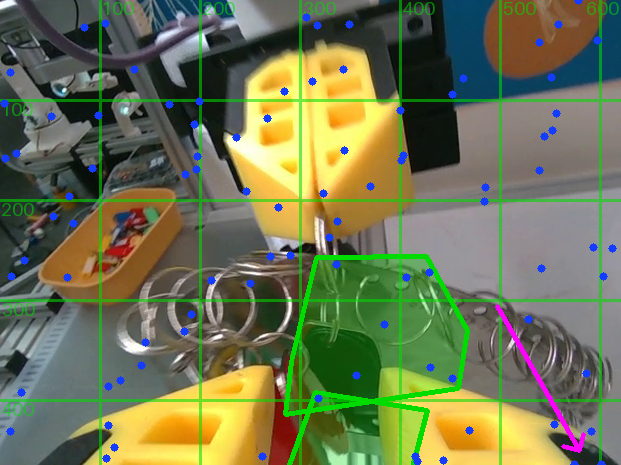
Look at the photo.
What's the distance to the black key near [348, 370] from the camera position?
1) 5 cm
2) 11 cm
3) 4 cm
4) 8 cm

2

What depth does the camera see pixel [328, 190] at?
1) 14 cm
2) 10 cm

2

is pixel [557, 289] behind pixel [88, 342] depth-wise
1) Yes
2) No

2

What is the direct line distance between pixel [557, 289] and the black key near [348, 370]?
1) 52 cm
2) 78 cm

1

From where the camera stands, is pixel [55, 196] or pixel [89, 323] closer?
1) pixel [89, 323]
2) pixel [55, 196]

1

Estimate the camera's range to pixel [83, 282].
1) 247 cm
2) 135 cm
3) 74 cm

3

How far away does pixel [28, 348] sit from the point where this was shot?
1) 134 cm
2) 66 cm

2

